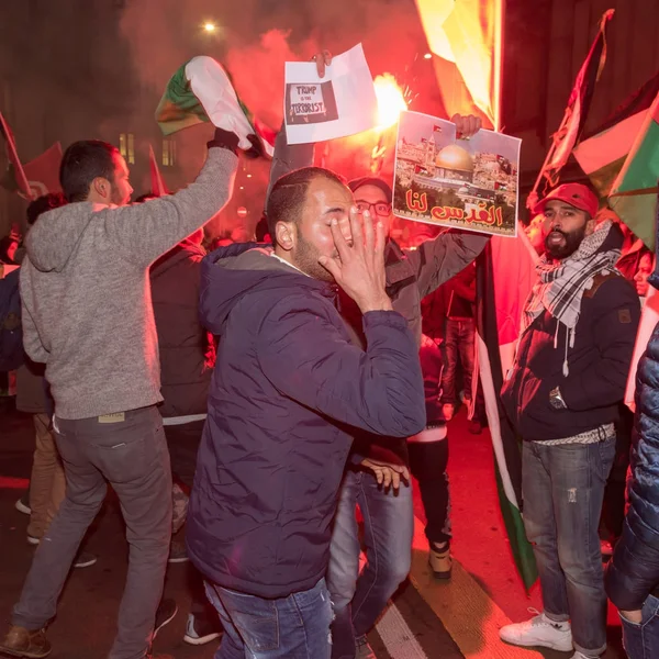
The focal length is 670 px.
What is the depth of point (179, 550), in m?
4.67
